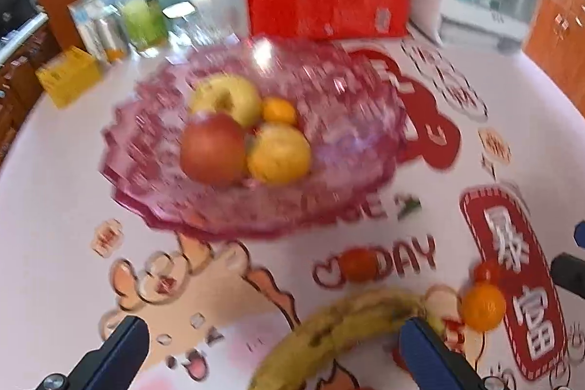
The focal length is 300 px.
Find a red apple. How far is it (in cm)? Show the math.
Pixel: (213, 151)
Endpoints: (179, 145), (248, 151)
Apparent span = √((248 - 179)² + (151 - 145)²) = 69 px
True span ≈ 5.8 cm
Distance from the camera = focal length × true span / apparent span = 300 × 5.8 / 69 = 25.2 cm
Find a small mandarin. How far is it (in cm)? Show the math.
Pixel: (279, 110)
Endpoints: (262, 108), (297, 113)
Apparent span = √((297 - 262)² + (113 - 108)²) = 35 px
True span ≈ 3.7 cm
Distance from the camera = focal length × true span / apparent span = 300 × 3.7 / 35 = 31.7 cm
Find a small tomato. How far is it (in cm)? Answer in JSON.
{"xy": [487, 271], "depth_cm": 20.4}
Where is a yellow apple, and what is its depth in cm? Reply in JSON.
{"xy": [224, 97], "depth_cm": 26.6}
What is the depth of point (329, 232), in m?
0.256
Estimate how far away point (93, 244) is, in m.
0.268
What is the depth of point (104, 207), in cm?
28.7
